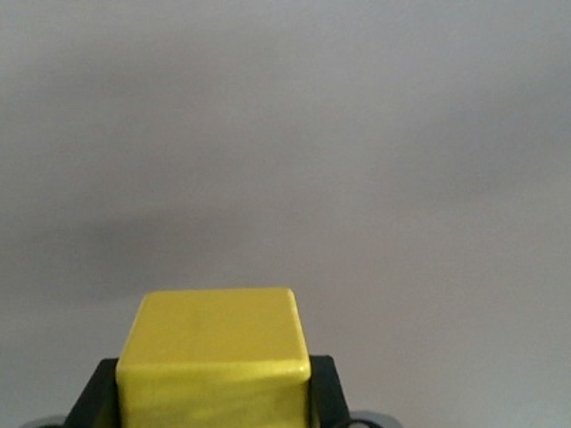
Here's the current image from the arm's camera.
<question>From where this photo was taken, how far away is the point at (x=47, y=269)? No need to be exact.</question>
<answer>I'd estimate 36 centimetres.</answer>
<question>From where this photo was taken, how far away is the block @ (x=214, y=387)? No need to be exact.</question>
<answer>I'd estimate 14 centimetres.</answer>
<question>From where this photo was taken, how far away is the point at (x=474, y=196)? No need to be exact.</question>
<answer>I'd estimate 37 centimetres.</answer>
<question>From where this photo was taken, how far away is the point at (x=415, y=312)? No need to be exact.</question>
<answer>I'd estimate 40 centimetres.</answer>
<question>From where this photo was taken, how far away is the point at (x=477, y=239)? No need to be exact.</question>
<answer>I'd estimate 38 centimetres.</answer>
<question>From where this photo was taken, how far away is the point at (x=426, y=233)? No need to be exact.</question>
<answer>I'd estimate 38 centimetres.</answer>
